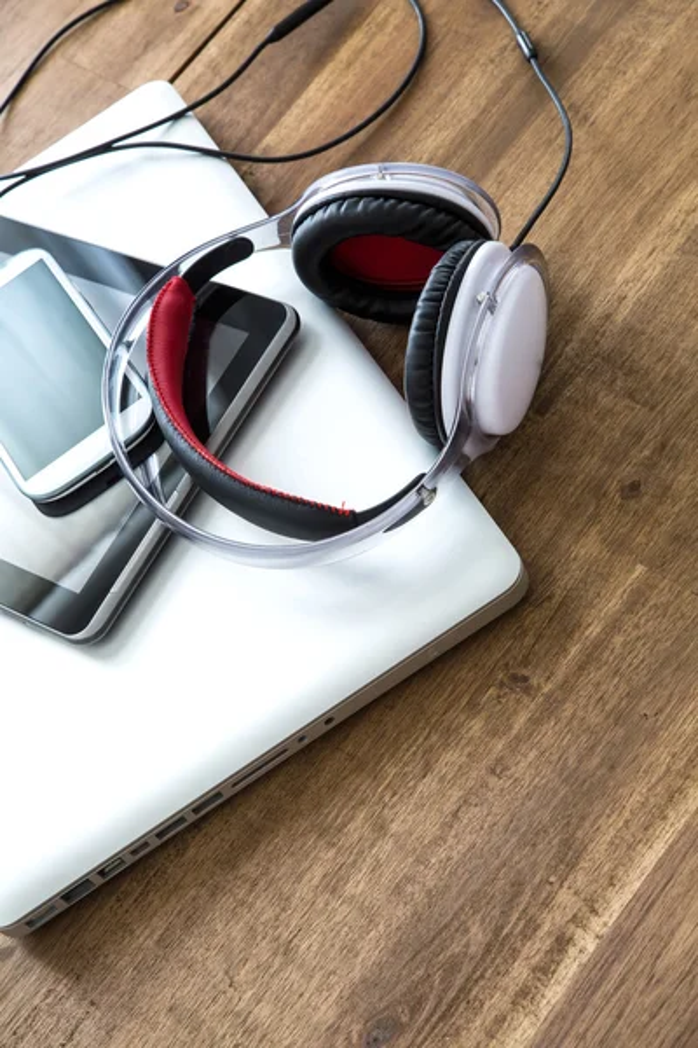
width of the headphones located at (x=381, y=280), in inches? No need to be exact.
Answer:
7 inches
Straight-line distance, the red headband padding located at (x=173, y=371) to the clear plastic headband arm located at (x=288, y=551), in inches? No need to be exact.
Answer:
4 inches
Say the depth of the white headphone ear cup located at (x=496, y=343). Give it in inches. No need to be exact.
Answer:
27 inches
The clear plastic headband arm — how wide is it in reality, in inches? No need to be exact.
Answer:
6 inches
